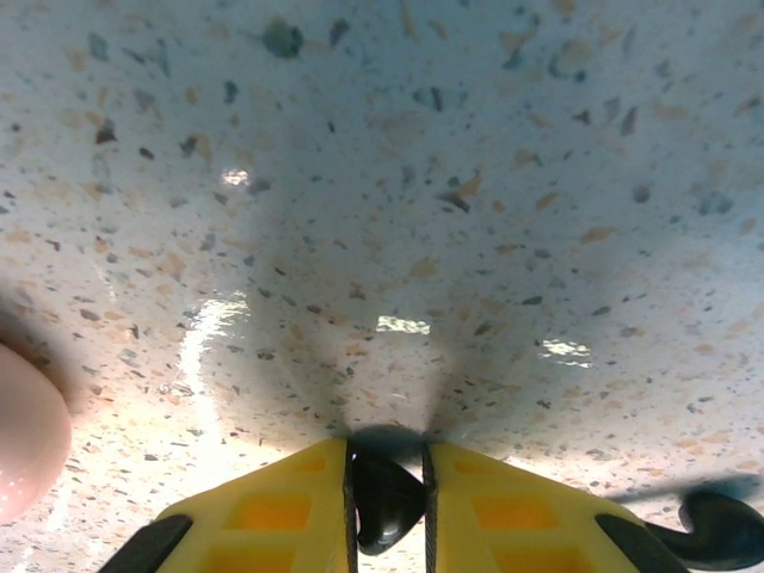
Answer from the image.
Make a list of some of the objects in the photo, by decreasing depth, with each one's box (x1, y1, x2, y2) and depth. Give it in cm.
black curved object: [645, 491, 764, 571]; 9.1 cm
pink round object: [0, 345, 70, 523]; 7.2 cm

